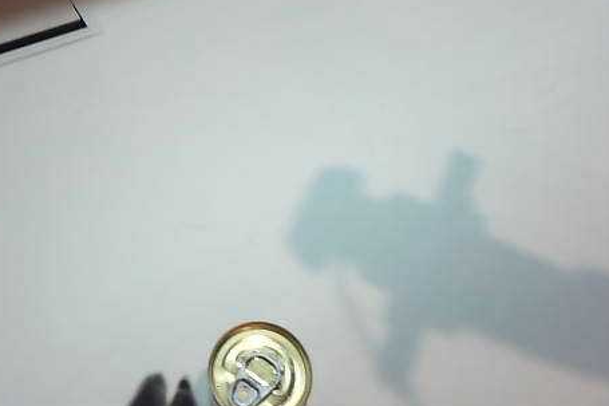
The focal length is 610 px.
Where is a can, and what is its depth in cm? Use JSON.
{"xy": [260, 370], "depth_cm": 31.9}
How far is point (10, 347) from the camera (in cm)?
39.8
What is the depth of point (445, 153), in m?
0.503
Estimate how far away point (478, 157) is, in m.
0.500
